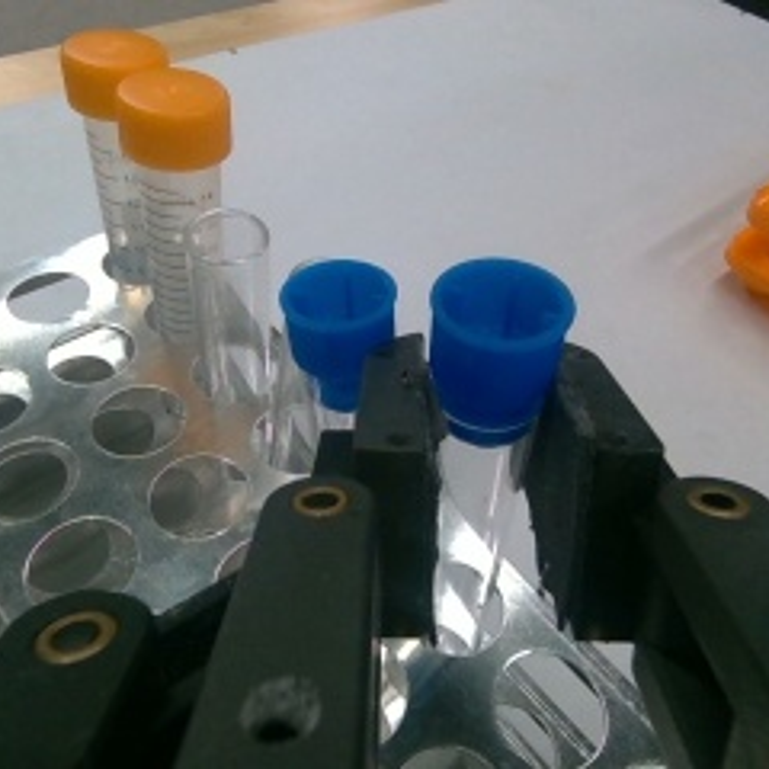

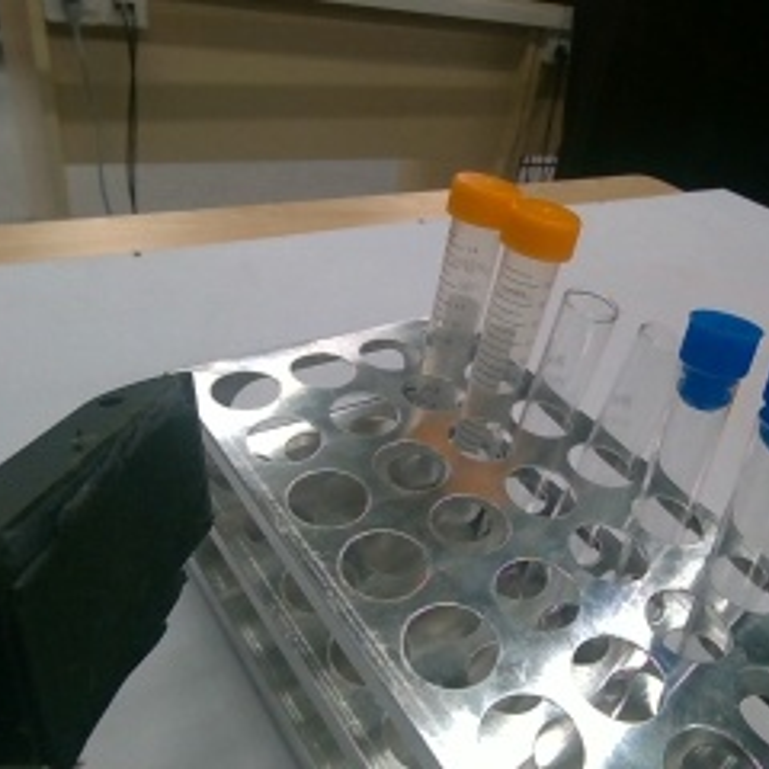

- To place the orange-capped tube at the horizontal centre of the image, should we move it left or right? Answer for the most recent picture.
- Left
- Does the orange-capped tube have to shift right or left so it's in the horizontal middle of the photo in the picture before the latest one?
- Right
